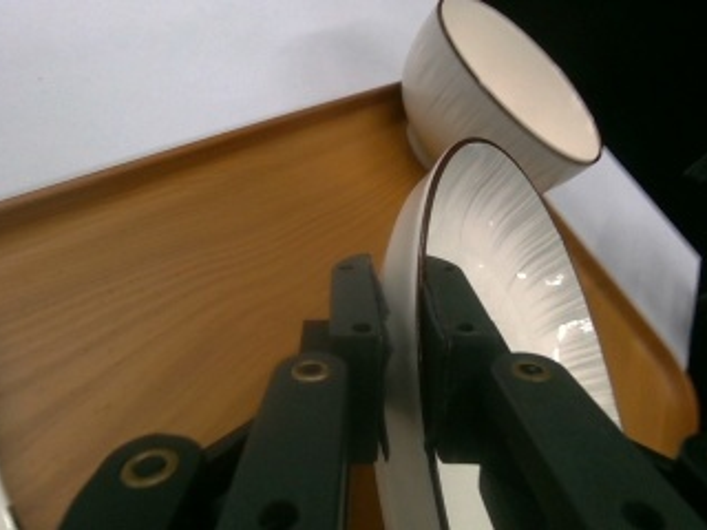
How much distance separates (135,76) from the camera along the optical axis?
191 millimetres

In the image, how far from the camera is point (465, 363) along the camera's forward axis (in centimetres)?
7.5

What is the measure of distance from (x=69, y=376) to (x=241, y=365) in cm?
4.8

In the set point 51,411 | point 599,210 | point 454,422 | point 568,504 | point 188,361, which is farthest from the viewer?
point 599,210

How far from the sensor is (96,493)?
0.168 ft

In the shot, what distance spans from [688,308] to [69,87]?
1.492 ft

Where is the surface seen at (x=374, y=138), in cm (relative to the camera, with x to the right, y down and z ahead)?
(1.1, -6.7, 25.5)

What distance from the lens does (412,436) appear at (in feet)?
0.266

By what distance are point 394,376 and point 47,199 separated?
11.1 cm

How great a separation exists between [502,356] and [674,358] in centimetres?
29.4

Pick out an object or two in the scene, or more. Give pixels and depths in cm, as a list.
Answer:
- plate [509, 274]: 20.2 cm

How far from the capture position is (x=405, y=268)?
0.315 ft

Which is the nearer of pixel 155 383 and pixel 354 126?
pixel 155 383

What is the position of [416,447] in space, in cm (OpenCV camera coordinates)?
(1.0, 3.0, 8.0)

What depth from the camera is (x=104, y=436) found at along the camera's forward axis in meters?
0.121

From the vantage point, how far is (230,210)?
0.582ft

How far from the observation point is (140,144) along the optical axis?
0.176 meters

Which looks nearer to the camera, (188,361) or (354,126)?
(188,361)
